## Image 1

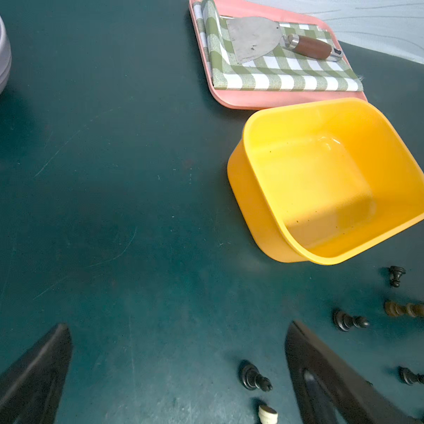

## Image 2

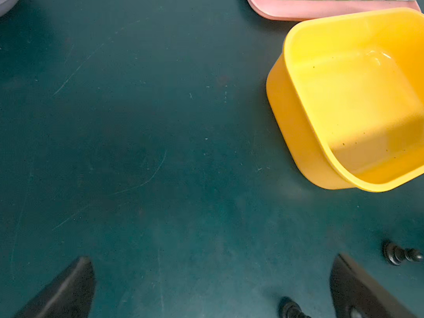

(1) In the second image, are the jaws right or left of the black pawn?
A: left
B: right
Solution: A
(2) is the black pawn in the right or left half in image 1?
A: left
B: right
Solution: B
